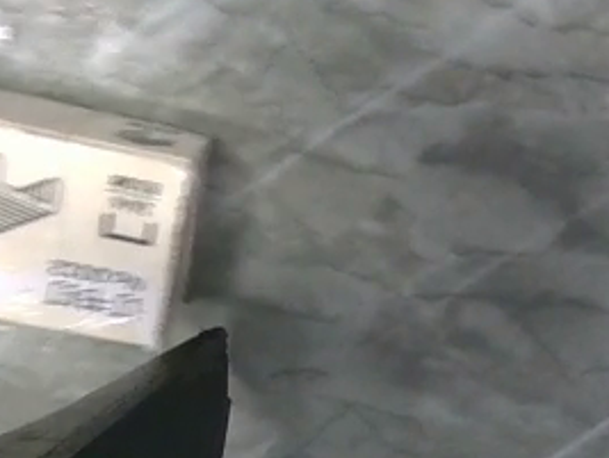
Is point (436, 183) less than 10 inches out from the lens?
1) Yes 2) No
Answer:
1
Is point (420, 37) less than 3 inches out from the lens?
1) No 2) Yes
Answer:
1
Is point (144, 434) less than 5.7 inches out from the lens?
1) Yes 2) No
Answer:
1
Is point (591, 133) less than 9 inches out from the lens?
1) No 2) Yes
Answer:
2
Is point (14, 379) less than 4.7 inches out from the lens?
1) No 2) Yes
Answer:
1
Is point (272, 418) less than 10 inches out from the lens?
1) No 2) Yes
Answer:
2
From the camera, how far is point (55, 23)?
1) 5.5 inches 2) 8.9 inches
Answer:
1
